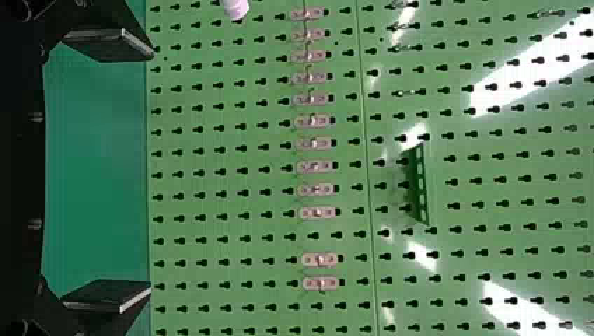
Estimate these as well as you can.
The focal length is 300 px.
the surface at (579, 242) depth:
61 cm
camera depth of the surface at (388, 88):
66 cm
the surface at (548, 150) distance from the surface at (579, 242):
20 cm
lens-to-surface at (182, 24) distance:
71 cm
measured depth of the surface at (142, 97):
70 cm
